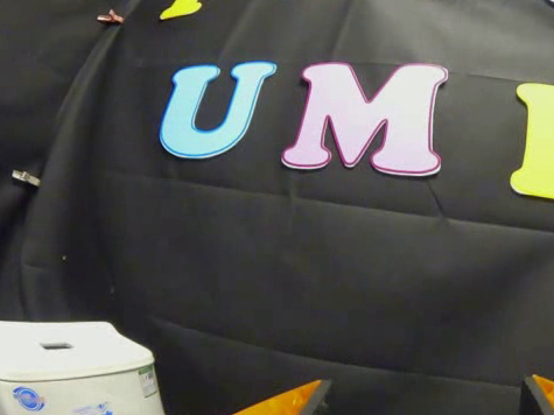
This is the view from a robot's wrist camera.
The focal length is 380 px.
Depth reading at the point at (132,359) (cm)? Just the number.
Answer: 61.5
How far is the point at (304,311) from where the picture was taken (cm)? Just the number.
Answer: 78.5
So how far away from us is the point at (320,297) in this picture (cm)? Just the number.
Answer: 77.9
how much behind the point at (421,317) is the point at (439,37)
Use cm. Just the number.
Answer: 13.9
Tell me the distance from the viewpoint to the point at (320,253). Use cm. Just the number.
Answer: 80.2
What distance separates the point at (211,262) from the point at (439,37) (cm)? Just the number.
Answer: 84.4
